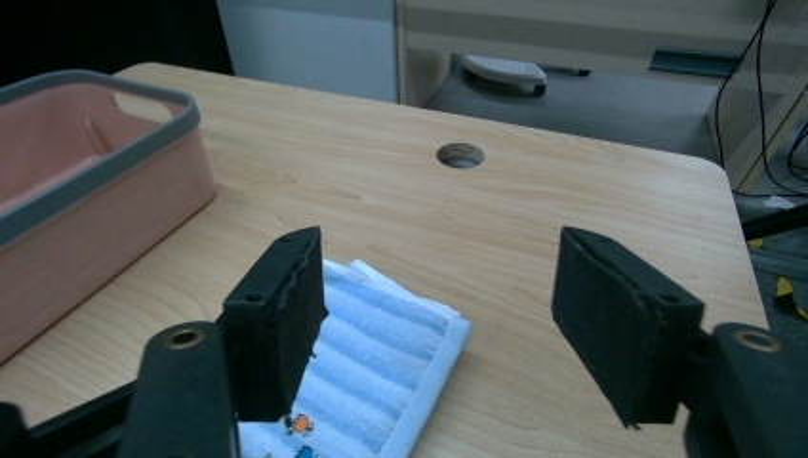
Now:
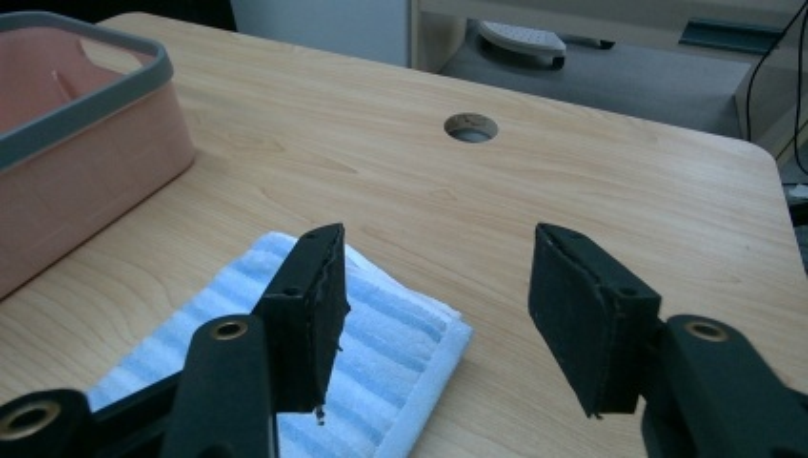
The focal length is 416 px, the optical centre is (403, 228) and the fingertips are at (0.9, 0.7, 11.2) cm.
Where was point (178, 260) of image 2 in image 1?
[209, 280]
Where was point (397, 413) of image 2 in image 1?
[411, 394]
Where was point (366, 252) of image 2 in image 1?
[376, 267]
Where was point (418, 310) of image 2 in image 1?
[424, 310]
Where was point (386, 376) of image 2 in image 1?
[400, 366]
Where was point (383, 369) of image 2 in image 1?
[398, 360]
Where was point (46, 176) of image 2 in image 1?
[99, 211]
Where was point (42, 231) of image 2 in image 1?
[93, 259]
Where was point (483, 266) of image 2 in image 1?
[477, 274]
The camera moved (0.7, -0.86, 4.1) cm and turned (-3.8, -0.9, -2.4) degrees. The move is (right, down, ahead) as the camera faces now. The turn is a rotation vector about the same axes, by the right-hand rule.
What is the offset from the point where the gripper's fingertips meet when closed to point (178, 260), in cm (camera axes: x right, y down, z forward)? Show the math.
Same point in image 1: (209, 280)
Lens distortion: small
Without the rotation = (209, 280) rotated by (3.8, 0.9, 2.4) degrees = (217, 244)
Parallax in x = 217 - 178 = 39 px
Pixels from centre = 217 - 403 = -186 px
Depth = (focal length × move right - pixels from centre × move ahead) / parallax = (416 × 0.7 - (-186) × 4.1) / 39 = (291.2 - (-762.6)) / 39 = 1053.8 / 39 = 27.0 cm
Right of the camera ≈ -14.8 cm
Down from the camera ≈ 2.1 cm
From the fingertips = (right, down, depth) - fingertips = (-14.8, 2.1, 27.0) - (0.9, 0.7, 11.2) = (-15.7, 1.4, 15.8) cm
Between the fingers? no
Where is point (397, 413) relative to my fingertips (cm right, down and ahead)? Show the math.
Same point in image 1: (411, 394)
Lens distortion: small
Without the rotation = (411, 394) rotated by (3.8, 0.9, 2.4) degrees = (411, 363)
Parallax in y = 363 - 413 = -50 px
Pixels from centre = 363 - 228 = 135 px
Depth = (focal length × move down - pixels from centre × move ahead) / parallax = (416 × (-0.86) - 135 × 4.1) / (-50) = (-357.76 - 553.5) / (-50) = -911.26 / (-50) = 18.2 cm
Right of the camera = (x - centre x) × depth / focal length = (397 - 403) × 18.2 / 416 = -0.3 cm
Down from the camera = (y - centre y) × depth / focal length = (413 - 228) × 18.2 / 416 = 8.1 cm
From the fingertips = (right, down, depth) - fingertips = (-0.3, 8.1, 18.2) - (0.9, 0.7, 11.2) = (-1.2, 7.4, 7.0) cm
Between the fingers? no
